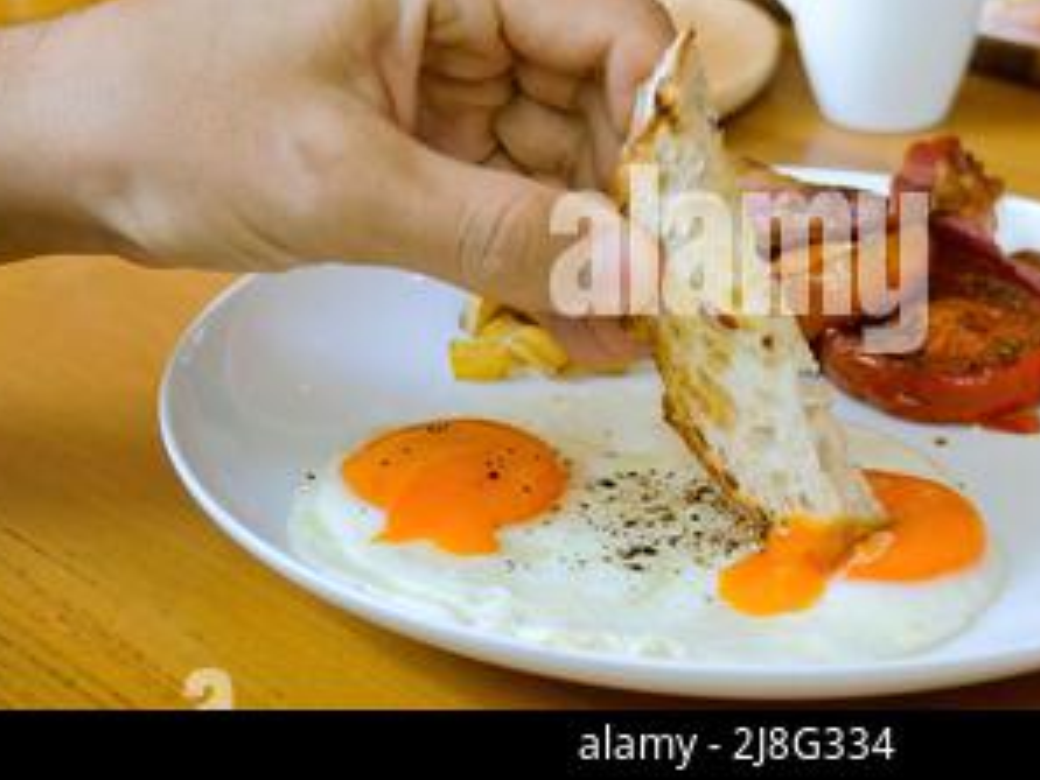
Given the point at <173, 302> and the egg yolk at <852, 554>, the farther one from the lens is the point at <173, 302>.
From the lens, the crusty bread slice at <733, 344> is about 0.631 metres away.
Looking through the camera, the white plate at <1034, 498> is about 0.669 metres away.
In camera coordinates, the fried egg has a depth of 0.637 metres.
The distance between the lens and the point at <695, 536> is 0.640 metres.
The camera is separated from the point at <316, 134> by 0.621 metres.
